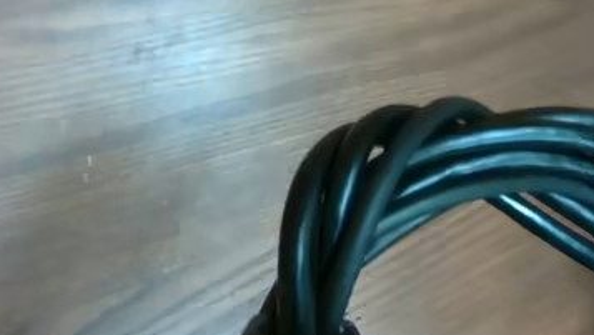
camera to the spot at (475, 92) distance pls
Give it in meters.
Answer: The spot at (475, 92) is at a depth of 0.390 m.
Is the spot at (355, 225) or the spot at (503, 95) the nearer one?
Answer: Comparing how far the spot at (355, 225) and the spot at (503, 95) are from the camera, the nearer is the spot at (355, 225).
Compared with the spot at (576, 310), is the spot at (97, 229) farther from the camera? Write 1 for yes and 0 for no.
Answer: 0
